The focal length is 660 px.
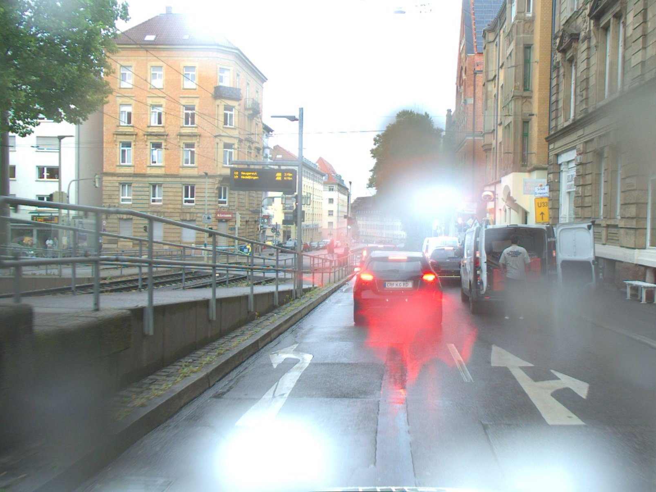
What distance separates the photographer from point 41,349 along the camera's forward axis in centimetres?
468

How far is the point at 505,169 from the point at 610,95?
14564 millimetres

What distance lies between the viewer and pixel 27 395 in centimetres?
455

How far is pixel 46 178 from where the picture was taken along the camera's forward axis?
6728cm

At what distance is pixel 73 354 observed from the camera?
5113 millimetres

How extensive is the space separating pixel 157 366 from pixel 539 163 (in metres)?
26.3

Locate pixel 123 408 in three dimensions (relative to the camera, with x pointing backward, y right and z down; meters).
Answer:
(-6.02, -1.83, 1.39)

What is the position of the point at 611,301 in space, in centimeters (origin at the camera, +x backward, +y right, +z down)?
(-1546, 674, 126)

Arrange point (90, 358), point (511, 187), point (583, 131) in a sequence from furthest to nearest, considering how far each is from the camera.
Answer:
point (511, 187) > point (583, 131) > point (90, 358)

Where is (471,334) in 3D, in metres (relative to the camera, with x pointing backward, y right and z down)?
(-12.06, 2.64, 1.55)

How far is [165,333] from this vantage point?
24.2ft

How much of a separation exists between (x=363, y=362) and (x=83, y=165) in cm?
6497

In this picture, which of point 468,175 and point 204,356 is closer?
point 204,356

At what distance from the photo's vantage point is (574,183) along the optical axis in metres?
24.0

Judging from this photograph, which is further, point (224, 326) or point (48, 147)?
point (48, 147)

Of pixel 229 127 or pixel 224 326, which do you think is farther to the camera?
pixel 229 127

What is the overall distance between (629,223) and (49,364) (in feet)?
53.6

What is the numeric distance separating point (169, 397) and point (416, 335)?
21.9ft

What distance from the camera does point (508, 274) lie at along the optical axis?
568 inches

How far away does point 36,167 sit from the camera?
66.9 m

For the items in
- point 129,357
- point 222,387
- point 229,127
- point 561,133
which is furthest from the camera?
point 229,127

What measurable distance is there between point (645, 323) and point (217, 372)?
8.01 meters

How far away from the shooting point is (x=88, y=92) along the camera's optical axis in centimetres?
2683
